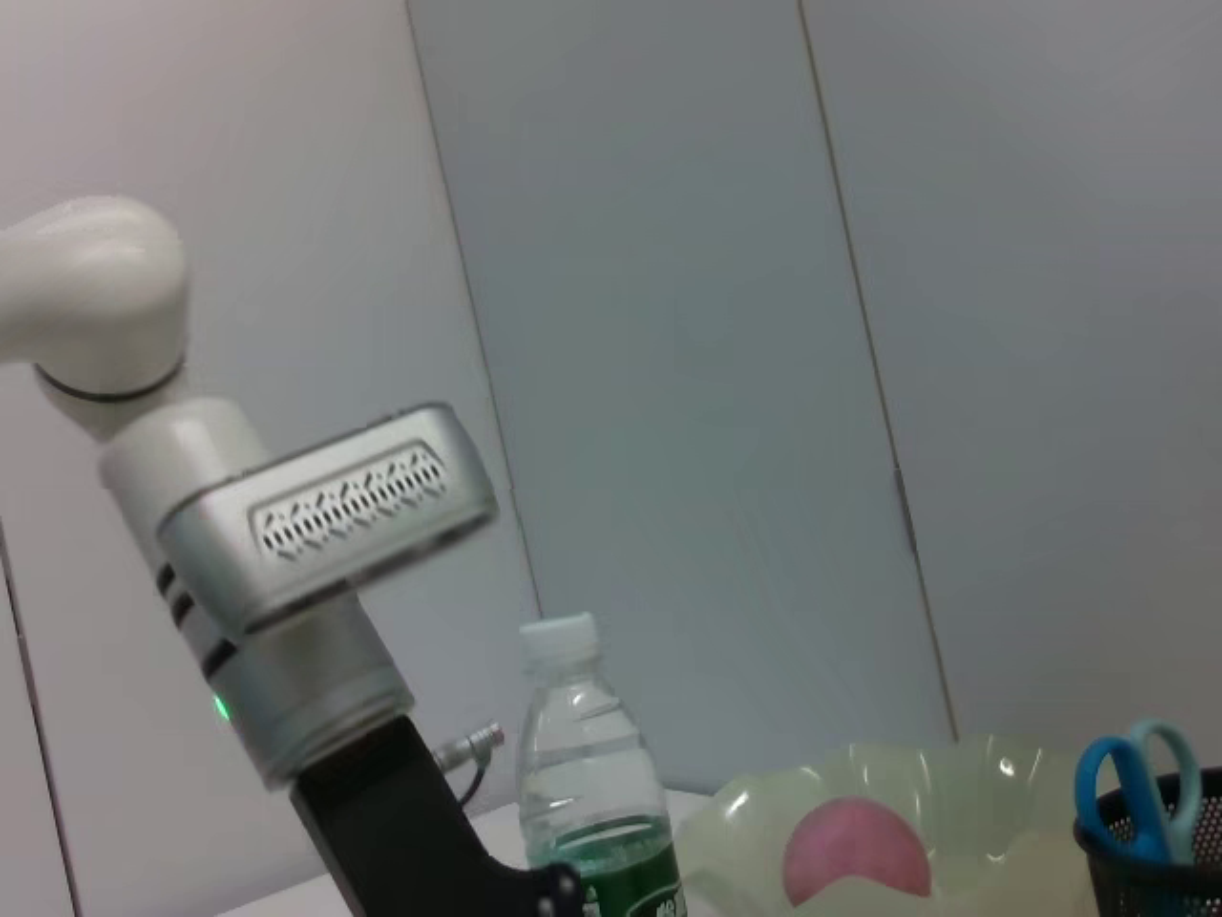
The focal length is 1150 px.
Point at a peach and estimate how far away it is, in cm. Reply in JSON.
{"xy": [858, 853], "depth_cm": 52.5}
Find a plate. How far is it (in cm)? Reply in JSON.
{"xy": [993, 801], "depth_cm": 61.1}
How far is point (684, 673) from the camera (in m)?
0.84
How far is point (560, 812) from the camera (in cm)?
46.4
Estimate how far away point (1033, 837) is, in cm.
49.0
